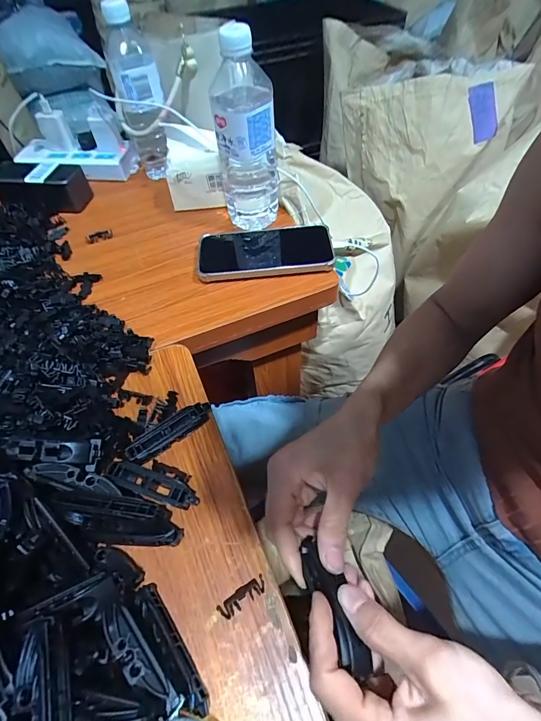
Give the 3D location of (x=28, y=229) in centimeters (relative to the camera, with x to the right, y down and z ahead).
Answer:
(-32.4, -17.5, 50.6)

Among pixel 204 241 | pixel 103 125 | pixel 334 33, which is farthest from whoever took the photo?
pixel 334 33

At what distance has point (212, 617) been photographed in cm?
26.4

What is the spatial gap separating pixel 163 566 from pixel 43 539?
86 millimetres

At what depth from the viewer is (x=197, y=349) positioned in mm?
439

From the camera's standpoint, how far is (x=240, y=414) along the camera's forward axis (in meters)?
0.548

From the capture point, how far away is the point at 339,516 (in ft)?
0.791

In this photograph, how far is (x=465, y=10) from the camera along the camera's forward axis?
1.388 metres

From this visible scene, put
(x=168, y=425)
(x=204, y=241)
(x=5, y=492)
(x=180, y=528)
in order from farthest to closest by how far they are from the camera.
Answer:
(x=204, y=241) → (x=168, y=425) → (x=180, y=528) → (x=5, y=492)

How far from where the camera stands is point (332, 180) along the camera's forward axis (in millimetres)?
746

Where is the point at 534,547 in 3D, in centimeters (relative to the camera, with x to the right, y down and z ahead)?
(21.8, 15.4, 31.1)

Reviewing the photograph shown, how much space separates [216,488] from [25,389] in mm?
182

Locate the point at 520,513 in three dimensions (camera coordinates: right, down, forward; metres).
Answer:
(0.207, 0.127, 0.313)

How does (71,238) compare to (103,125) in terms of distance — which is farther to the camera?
(103,125)

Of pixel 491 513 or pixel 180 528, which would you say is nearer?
pixel 180 528

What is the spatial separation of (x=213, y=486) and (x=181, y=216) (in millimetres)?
406

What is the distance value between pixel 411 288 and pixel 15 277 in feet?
2.515

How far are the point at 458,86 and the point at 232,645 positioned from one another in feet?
3.302

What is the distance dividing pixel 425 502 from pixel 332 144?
111.4 cm

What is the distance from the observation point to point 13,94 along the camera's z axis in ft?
3.813

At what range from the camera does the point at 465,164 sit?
2.759ft

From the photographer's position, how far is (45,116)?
1.868 feet

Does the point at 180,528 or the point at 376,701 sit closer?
the point at 376,701
